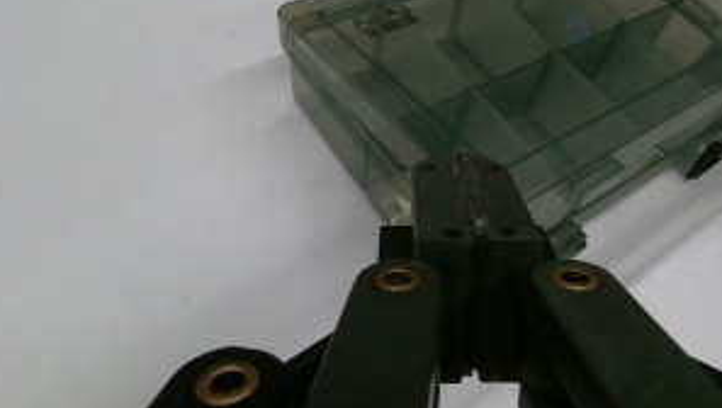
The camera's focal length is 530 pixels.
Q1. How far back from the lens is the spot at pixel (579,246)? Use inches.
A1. 7.2 in

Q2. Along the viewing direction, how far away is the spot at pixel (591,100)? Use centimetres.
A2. 21.2 cm

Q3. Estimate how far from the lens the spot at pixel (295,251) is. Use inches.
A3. 8.2 in

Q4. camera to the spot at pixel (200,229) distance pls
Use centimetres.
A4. 21.0 cm

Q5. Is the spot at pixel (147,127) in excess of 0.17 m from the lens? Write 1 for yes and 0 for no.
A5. 1

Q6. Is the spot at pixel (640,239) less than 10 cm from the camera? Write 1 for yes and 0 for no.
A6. 0

